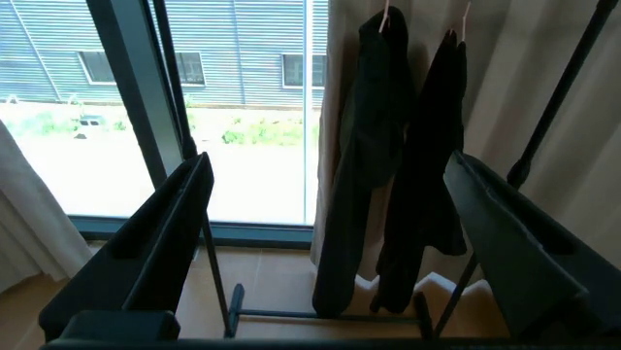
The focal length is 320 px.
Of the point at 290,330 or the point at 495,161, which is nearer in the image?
the point at 495,161

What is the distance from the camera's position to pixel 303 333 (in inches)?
47.87

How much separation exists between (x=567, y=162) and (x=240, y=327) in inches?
48.54

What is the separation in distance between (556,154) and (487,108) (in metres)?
0.248

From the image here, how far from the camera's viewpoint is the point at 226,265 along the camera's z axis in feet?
4.817

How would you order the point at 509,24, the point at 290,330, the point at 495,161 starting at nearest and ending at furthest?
the point at 509,24 < the point at 495,161 < the point at 290,330

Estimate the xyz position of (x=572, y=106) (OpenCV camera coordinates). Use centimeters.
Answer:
(67.2, -17.5, 78.4)

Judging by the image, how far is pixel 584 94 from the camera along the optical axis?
76.3 cm

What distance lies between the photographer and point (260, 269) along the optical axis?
1461mm

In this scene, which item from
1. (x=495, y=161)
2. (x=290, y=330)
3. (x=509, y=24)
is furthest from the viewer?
(x=290, y=330)

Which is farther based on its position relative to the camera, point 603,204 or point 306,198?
point 306,198

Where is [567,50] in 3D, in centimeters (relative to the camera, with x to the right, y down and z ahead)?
(59.2, -28.6, 70.7)

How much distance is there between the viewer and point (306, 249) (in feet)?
5.087

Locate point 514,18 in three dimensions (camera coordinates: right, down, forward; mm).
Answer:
(462, -349, 692)

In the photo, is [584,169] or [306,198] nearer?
[584,169]

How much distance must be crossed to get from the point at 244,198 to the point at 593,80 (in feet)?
4.252

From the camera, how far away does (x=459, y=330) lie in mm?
1229

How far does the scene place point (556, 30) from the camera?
69.0 centimetres

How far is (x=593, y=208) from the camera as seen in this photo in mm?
917

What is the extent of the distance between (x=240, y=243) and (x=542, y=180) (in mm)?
1245

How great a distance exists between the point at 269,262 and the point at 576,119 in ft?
4.106

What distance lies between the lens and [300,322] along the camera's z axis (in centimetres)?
126.6

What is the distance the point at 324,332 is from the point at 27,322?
116.6 centimetres
